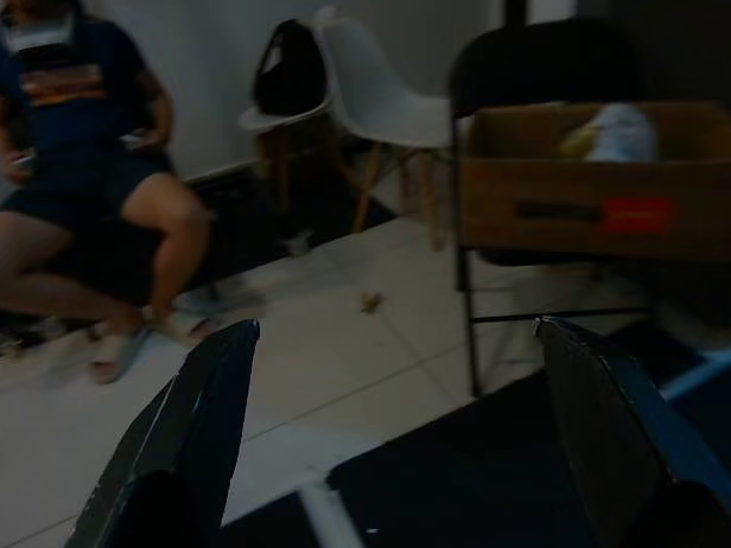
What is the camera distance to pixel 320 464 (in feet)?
3.208

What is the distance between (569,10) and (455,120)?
359 millimetres

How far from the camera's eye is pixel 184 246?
1.205m

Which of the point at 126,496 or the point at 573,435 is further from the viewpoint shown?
the point at 573,435

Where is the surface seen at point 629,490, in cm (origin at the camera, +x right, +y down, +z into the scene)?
(4.2, 3.5, 7.8)

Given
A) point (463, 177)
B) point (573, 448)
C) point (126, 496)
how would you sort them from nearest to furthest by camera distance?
point (126, 496), point (573, 448), point (463, 177)

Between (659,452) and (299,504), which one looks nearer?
(659,452)

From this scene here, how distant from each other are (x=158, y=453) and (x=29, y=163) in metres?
1.456

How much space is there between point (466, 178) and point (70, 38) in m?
1.110

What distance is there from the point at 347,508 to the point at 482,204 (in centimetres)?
59.5

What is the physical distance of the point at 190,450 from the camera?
0.071 meters

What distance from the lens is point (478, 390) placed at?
1055 millimetres

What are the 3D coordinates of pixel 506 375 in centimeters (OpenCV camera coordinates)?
(31.1, 22.4, 107.9)

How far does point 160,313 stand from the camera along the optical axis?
53.77 inches

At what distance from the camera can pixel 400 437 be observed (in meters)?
0.991

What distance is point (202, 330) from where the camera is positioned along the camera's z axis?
1353 mm

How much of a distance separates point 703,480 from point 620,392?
0.016 meters

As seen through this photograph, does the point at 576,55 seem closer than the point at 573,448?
No

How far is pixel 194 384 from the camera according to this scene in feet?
0.262

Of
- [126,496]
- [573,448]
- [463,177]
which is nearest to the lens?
[126,496]

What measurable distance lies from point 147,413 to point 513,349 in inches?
44.74

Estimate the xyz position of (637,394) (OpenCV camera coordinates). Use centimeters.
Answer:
(4.0, 1.8, 7.2)

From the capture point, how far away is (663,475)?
0.070 meters
